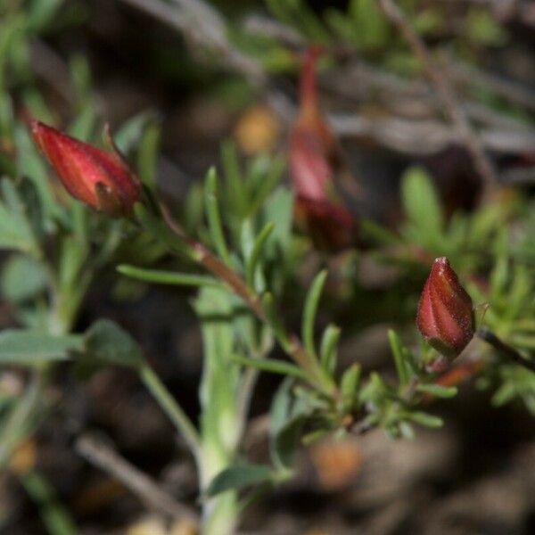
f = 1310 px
What size is the dark red flower bud seen at (317,169) along its longest edge? Answer: About 0.018 metres.
Please report the distance between the lens and the dark red flower bud seen at (317,169). Answer: About 0.117 metres.
Please work out how wide the dry twig seen at (131,478) is. Answer: About 0.002 metres.
